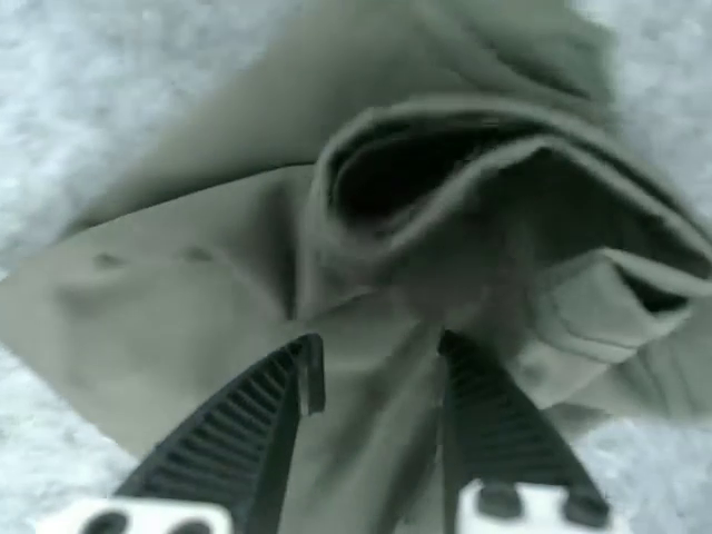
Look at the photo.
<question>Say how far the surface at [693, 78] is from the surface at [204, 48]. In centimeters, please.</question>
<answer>13.6 cm</answer>
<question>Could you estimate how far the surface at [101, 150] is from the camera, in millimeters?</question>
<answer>147 mm</answer>
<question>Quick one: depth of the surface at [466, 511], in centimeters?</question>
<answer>7.3 cm</answer>
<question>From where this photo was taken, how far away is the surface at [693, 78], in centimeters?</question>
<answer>14.0 cm</answer>
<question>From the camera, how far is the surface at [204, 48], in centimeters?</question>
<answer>13.9 cm</answer>
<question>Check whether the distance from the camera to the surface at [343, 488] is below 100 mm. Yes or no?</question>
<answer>no</answer>
